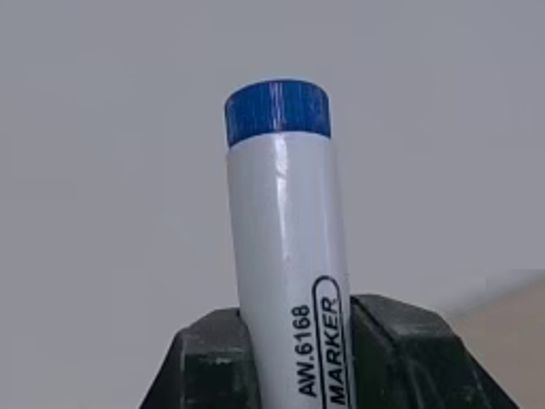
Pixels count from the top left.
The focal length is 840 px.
What is the distance between the camera and point <346, 371>?
A. 18.7 cm
B. 9.1 cm
B.
What is the distance between the camera and point <423, 325>?
A. 82.3 cm
B. 8.5 cm
C. 38.6 cm
D. 18.1 cm
B.
What is the distance between the camera and point <295, 126>?
A. 4.7 cm
B. 21.9 cm
C. 47.1 cm
D. 10.1 cm
D.
What is the distance between the camera and point <465, 365>?
A. 2.9 cm
B. 4.8 cm
C. 7.7 cm
C.
What is the distance between the camera and point <463, 365>?
A. 7.7 cm
B. 22.9 cm
C. 13.3 cm
A.
What is the distance between the camera and point <327, 331>?
A. 9.3 cm
B. 18.8 cm
A.
What distance separates point <387, 363> from the camera?
A. 1.9 cm
B. 7.7 cm
C. 0.9 cm
D. 3.8 cm
B.
Q: distance between point <423, 325> and point <463, 365> in cm?
0.9 cm.
